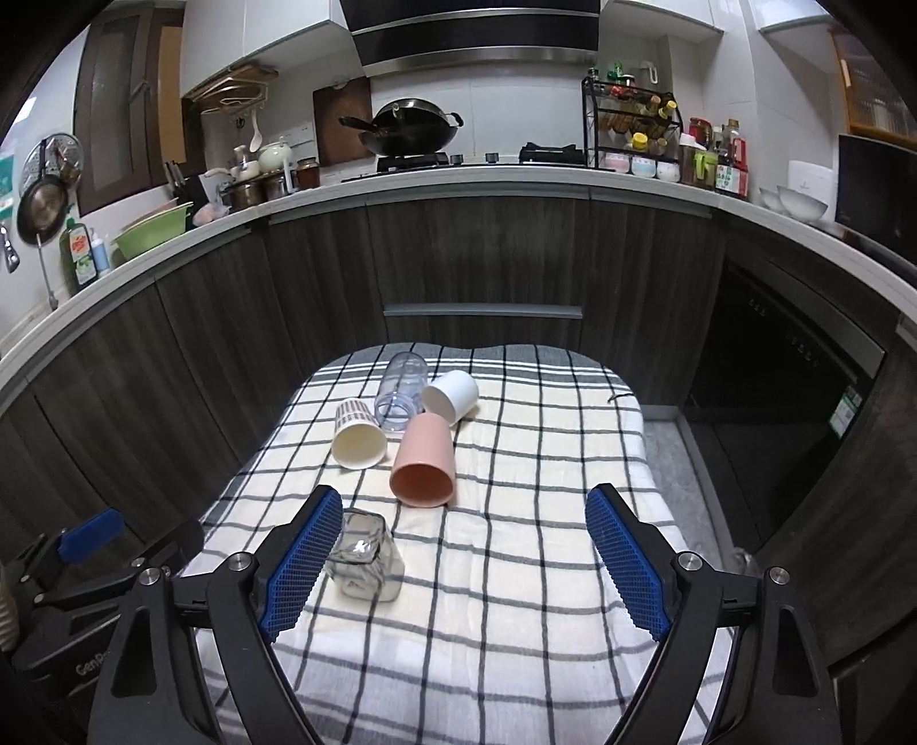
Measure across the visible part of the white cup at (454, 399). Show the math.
Actual size ≈ 6.6 cm
Opposite edges: (434, 380), (468, 412)
Apparent size = √((468 - 434)² + (412 - 380)²) = 47 px
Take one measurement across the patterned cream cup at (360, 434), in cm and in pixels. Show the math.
Actual size ≈ 6.8 cm
Opposite edges: (334, 431), (386, 438)
Apparent size = √((386 - 334)² + (438 - 431)²) = 52 px
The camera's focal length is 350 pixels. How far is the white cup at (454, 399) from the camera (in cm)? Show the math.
Depth = focal length × actual size / apparent size = 350 × 6.6 / 47 = 49.1 cm
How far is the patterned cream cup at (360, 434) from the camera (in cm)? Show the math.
Depth = focal length × actual size / apparent size = 350 × 6.8 / 52 = 45.8 cm
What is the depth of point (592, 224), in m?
0.793
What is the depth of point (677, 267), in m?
0.800
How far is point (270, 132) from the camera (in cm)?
110.3
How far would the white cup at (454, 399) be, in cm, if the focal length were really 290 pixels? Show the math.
Depth = focal length × actual size / apparent size = 290 × 6.6 / 47 = 40.7 cm
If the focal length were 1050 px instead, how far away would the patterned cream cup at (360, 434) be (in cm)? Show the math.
Depth = focal length × actual size / apparent size = 1050 × 6.8 / 52 = 137.3 cm
